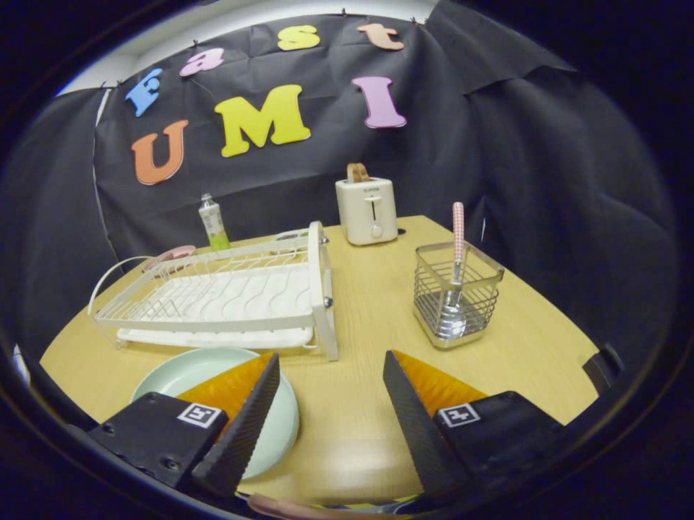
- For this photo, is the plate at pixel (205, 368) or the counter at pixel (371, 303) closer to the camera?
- The plate is the nearer one.
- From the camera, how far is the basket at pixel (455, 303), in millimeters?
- Close to 209mm.
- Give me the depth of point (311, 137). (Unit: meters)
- Approximately 0.719m.
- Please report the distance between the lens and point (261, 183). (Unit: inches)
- 30.0in, roughly.
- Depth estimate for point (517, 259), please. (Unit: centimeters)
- The depth is 68.8cm.
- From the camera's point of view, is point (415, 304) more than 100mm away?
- Yes
